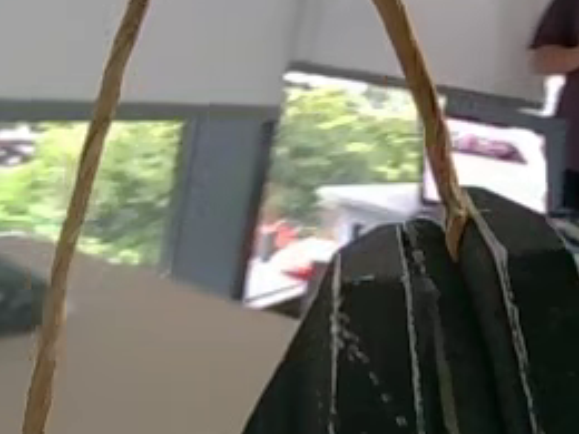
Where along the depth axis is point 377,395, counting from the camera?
6 cm.
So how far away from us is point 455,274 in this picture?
8 cm.
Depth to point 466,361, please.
7 cm.
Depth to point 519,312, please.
7 cm.
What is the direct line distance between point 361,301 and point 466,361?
1 cm.
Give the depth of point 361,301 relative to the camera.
7 cm.
